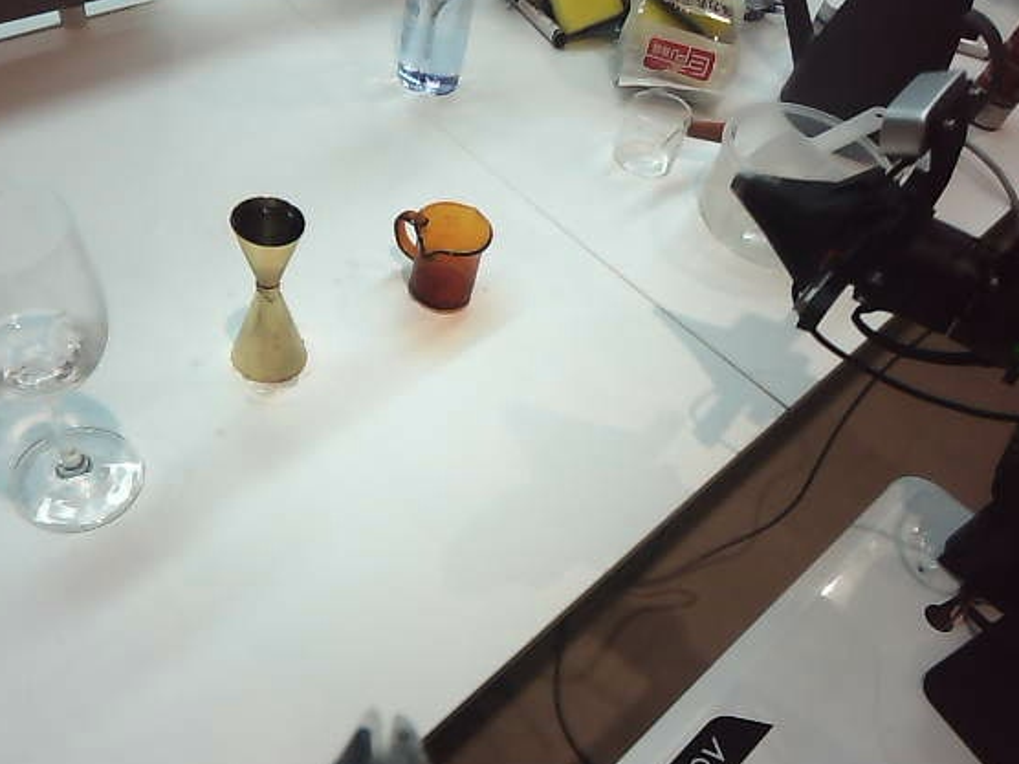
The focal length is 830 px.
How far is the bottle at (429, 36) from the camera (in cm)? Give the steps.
True span ≈ 6.0 cm
Opposite edges: (402, 32), (466, 42)
Span in pixels = √((466 − 402)² + (42 − 32)²) = 65 px
Depth = focal length × true span / span in pixels = 830 × 6.0 / 65 = 76.6 cm
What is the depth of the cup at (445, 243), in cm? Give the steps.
True span ≈ 7.9 cm
Opposite edges: (435, 204), (463, 305)
Span in pixels = √((463 − 435)² + (305 − 204)²) = 105 px
Depth = focal length × true span / span in pixels = 830 × 7.9 / 105 = 62.4 cm
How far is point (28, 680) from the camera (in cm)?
44.5
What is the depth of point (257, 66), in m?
0.794
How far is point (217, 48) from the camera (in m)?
0.801
